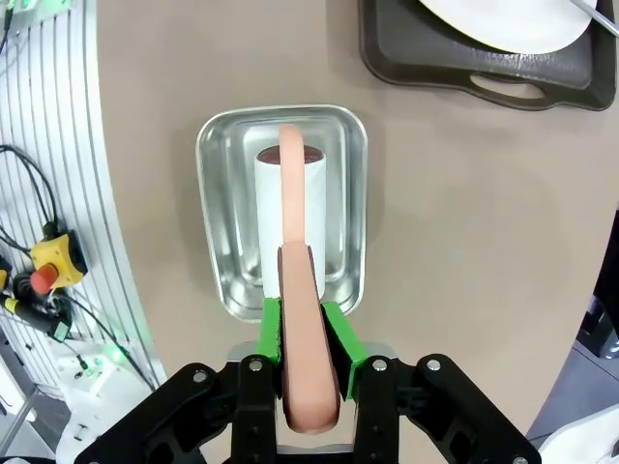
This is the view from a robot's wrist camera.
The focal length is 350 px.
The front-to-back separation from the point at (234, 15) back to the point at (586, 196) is 0.06 m.
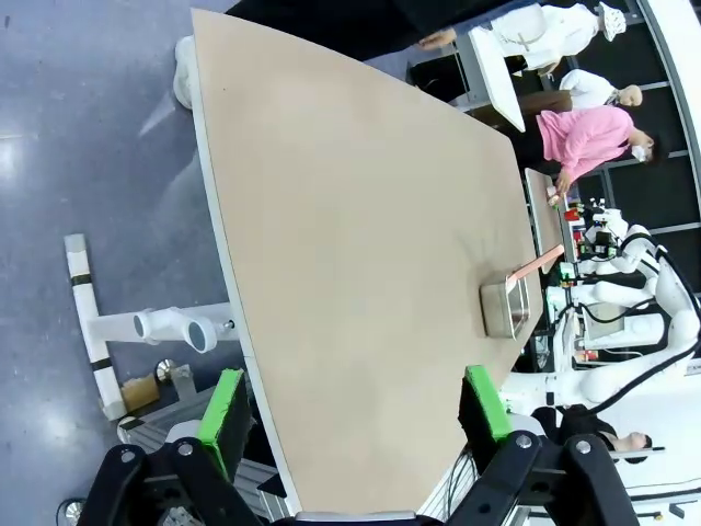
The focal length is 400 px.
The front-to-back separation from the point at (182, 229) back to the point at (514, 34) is 0.31 m.
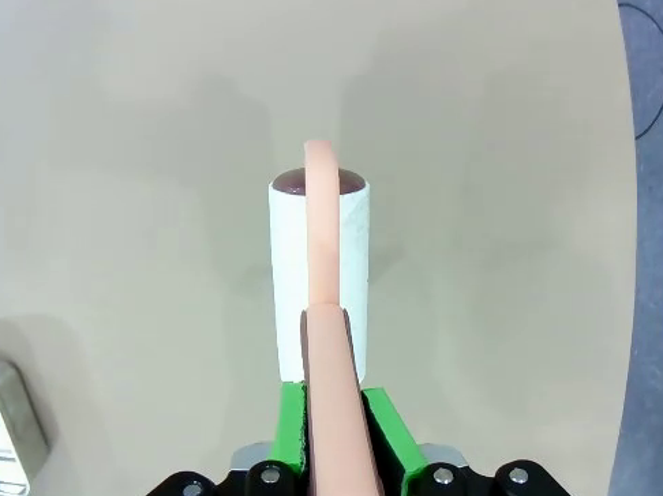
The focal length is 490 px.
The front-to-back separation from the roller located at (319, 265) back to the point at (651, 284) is 0.83 m.
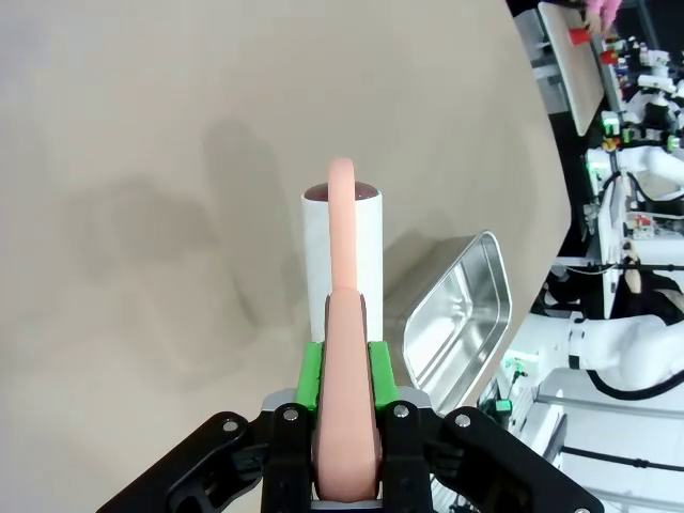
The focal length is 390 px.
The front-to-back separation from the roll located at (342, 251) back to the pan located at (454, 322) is 0.27 m.
